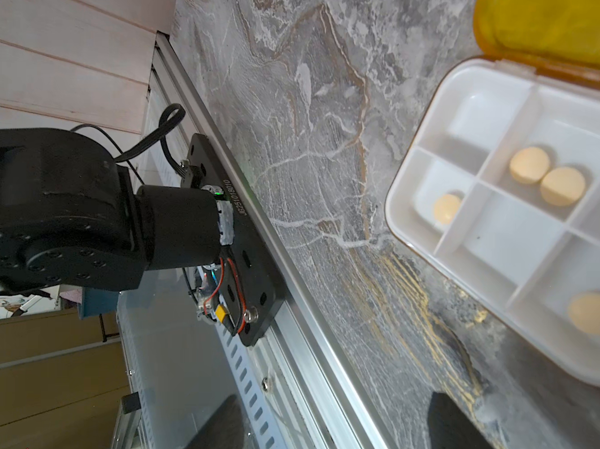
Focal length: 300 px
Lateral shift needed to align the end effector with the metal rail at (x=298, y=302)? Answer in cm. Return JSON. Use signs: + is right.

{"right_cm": -2.9}

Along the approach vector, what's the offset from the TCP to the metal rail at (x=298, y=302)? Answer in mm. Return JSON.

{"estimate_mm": 103}

